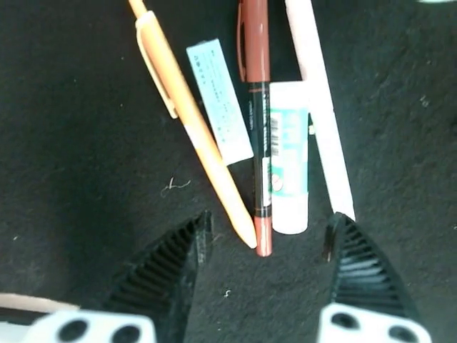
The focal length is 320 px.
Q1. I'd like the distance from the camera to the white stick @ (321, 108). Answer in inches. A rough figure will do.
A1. Approximately 7 inches.

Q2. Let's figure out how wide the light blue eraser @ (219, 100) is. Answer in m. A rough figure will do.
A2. I'd say 0.02 meters.

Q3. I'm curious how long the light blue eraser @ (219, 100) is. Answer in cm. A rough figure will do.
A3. That's around 7 centimeters.

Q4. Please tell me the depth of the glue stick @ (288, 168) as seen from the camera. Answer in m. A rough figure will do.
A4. I'd estimate 0.18 meters.

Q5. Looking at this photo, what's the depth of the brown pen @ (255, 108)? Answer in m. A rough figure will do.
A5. 0.17 meters, roughly.

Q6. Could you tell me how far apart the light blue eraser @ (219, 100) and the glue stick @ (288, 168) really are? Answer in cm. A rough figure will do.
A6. Close to 5 centimeters.

